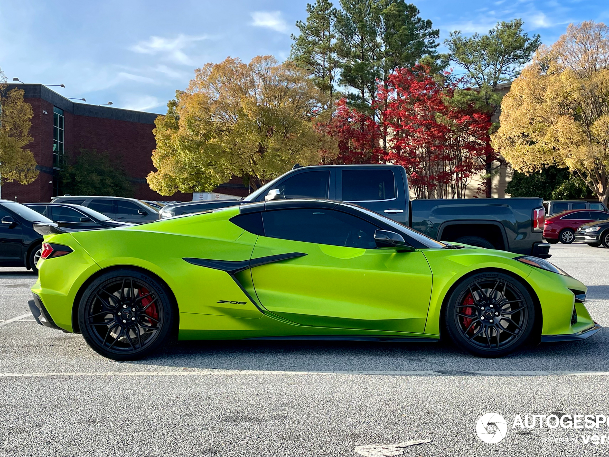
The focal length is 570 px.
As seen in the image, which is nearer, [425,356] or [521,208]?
[425,356]

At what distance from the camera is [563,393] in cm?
385

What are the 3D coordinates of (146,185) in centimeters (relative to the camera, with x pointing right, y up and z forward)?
(-1595, 433, 5742)

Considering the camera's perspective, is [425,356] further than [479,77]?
No

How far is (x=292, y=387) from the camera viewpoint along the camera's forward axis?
4.05 m

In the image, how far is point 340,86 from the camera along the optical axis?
44853mm

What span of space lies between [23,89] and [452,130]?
34.4m

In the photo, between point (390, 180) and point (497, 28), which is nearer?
point (390, 180)

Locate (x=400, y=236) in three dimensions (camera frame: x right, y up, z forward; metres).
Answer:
(0.82, -0.06, 4.86)

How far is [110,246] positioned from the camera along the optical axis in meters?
4.83

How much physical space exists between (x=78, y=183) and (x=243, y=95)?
22.1 metres

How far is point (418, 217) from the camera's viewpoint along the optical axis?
27.4 feet

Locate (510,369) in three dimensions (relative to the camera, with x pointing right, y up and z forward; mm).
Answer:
(1610, -1105, 4440)

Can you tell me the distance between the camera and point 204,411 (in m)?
3.56

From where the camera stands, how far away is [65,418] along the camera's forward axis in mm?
3438

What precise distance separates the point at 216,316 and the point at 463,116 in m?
32.4

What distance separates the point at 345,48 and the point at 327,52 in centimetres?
164

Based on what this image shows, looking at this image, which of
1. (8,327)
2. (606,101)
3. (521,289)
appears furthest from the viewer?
(606,101)

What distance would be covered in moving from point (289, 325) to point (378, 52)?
1712 inches

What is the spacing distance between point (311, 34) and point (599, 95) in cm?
2576

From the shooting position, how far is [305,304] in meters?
4.74

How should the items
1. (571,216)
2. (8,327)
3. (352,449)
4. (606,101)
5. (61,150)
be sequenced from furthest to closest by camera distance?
1. (61,150)
2. (606,101)
3. (571,216)
4. (8,327)
5. (352,449)

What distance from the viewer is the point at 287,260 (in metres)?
4.82
